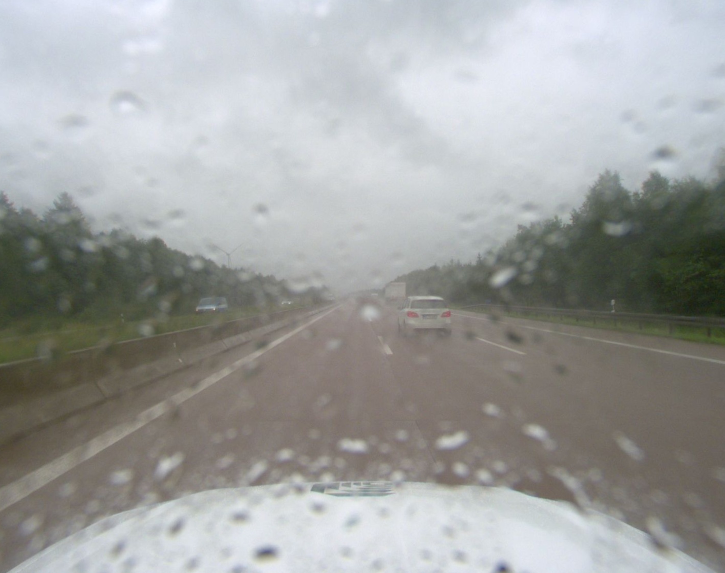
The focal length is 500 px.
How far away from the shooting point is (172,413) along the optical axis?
21.0ft

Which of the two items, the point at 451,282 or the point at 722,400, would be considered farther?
the point at 451,282

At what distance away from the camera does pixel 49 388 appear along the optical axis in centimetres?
624

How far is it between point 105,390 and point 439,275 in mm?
11972

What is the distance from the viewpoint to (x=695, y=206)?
41.0 m

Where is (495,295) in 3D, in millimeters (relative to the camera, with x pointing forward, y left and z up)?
(48473, -12653, -933)

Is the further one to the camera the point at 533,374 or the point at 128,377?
the point at 533,374

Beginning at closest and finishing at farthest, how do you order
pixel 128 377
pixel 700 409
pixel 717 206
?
pixel 700 409
pixel 128 377
pixel 717 206

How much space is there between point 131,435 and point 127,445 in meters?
0.45

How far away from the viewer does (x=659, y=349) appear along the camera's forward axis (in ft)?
45.9

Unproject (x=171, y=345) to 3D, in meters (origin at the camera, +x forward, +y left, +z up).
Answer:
(10.21, 4.02, -1.23)

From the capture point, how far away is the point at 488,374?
966 centimetres

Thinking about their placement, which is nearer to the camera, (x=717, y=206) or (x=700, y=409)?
(x=700, y=409)

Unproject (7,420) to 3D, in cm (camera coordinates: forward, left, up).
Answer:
(530, 391, -146)

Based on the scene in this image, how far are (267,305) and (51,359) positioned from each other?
1768 centimetres

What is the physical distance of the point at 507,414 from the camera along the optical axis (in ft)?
21.2

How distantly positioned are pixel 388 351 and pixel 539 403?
22.7ft

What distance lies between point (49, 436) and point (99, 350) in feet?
7.10

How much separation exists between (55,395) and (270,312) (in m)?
16.7

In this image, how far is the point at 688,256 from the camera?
3870 centimetres

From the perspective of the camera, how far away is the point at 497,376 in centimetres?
938

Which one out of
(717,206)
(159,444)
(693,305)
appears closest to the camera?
(159,444)

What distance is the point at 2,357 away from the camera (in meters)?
5.78
